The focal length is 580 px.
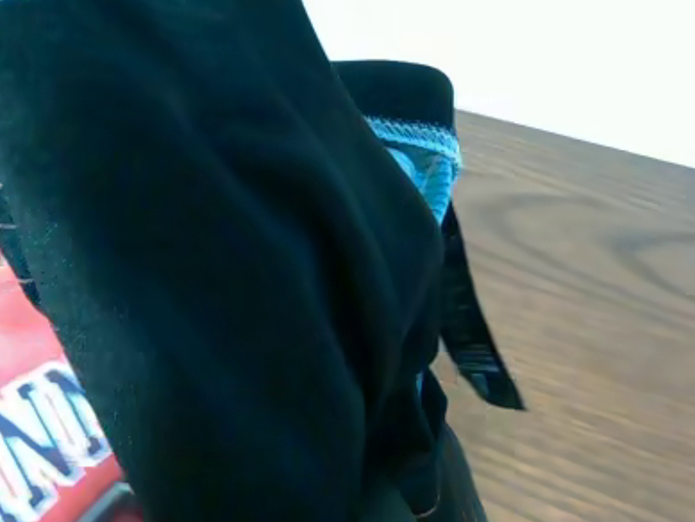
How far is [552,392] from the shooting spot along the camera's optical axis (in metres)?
0.44

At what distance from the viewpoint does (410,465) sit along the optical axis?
8.8cm

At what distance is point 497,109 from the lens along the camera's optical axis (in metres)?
0.52

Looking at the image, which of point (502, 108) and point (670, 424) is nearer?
point (670, 424)

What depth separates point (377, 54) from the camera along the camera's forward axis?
1.590 feet

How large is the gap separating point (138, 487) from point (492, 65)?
468 millimetres

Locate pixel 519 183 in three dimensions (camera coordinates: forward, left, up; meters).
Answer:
(0.509, -0.144, 0.067)

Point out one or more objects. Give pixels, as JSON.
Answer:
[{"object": "black garment", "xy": [215, 263]}]

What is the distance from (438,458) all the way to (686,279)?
1.597 ft

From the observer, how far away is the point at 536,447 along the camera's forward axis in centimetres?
41.7

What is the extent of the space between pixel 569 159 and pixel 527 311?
15.5 cm

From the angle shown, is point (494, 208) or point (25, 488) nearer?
point (25, 488)

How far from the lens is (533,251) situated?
48.3 cm

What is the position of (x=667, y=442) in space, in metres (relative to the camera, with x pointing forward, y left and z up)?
(0.434, -0.224, -0.128)

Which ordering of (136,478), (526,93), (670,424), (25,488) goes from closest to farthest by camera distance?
(136,478), (25,488), (670,424), (526,93)

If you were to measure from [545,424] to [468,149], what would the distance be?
233 millimetres

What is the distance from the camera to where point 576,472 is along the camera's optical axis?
0.41 meters

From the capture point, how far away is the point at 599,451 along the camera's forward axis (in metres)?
0.42
